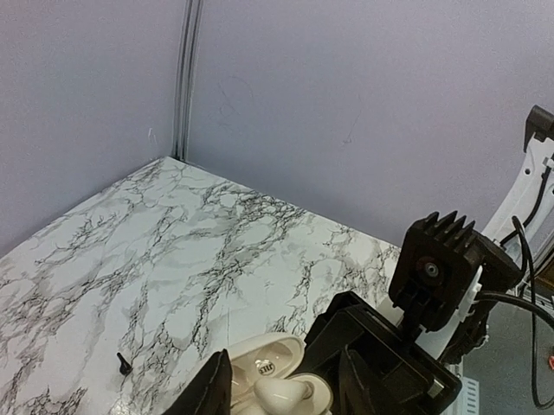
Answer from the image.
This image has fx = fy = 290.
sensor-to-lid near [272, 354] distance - 10.4 cm
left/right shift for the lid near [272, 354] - Left 0.5 cm
